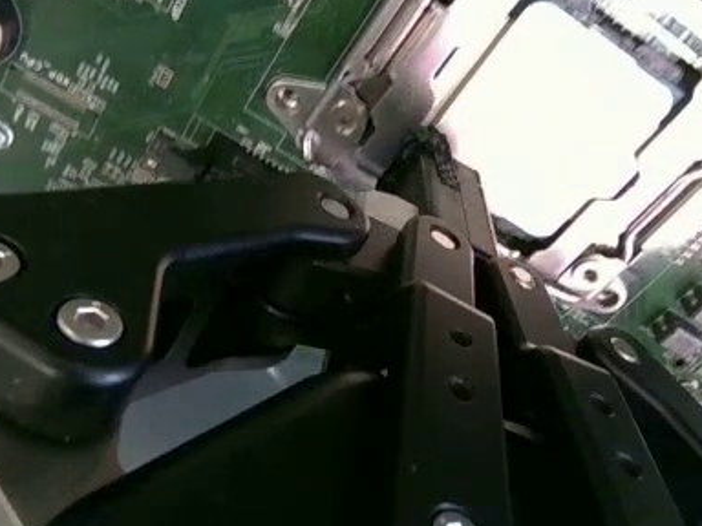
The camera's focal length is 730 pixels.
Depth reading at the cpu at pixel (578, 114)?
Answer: 149 millimeters
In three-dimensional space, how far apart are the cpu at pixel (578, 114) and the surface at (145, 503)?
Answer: 119 millimeters
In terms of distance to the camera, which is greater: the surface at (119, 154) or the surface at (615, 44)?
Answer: The surface at (119, 154)
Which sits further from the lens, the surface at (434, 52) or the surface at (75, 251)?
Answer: The surface at (434, 52)
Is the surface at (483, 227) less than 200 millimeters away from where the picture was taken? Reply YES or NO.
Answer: YES
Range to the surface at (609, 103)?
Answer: 147 millimeters
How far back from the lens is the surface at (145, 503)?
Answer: 65 millimeters
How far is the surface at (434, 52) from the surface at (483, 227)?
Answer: 37 millimeters
